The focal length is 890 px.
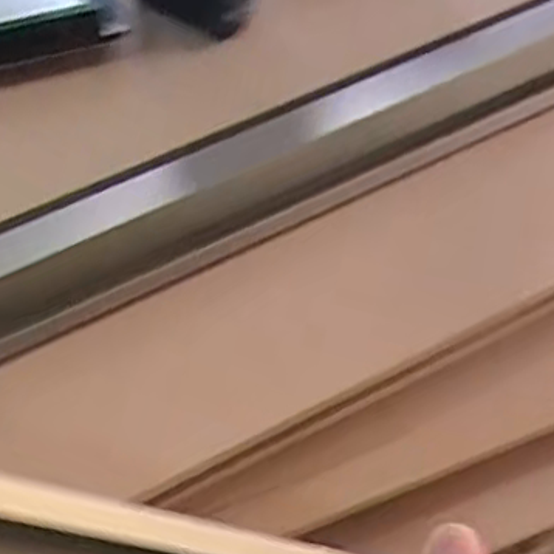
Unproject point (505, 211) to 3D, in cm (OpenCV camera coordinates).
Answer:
(14.3, -4.2, 56.4)

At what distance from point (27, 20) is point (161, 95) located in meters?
0.103

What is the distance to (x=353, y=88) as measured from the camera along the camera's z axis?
544 mm

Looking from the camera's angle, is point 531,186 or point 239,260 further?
point 531,186

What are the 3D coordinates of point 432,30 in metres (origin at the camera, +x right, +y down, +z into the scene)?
(0.134, -0.212, 0.760)

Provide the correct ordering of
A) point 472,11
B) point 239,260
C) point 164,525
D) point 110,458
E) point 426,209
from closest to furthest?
point 164,525, point 110,458, point 239,260, point 426,209, point 472,11

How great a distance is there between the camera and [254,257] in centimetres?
48.7

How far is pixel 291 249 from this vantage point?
19.54 inches

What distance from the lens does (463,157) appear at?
0.525 meters

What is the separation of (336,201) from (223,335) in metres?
0.100

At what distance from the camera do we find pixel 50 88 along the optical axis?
22.51 inches

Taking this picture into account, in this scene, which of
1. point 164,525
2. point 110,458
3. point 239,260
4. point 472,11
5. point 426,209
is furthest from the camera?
point 472,11

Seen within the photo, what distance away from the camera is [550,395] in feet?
1.602

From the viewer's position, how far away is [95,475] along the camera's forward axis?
40.7cm

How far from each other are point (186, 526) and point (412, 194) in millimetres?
303

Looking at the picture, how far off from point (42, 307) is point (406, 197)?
0.219m

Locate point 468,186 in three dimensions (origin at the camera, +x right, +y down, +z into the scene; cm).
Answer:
(11.6, -5.5, 54.2)

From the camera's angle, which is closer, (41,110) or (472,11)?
(41,110)

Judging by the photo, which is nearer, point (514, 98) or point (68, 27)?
point (514, 98)

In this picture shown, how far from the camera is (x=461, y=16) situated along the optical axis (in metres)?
0.751

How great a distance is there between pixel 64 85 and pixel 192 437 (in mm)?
259

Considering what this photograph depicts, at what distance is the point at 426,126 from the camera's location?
1.668 ft
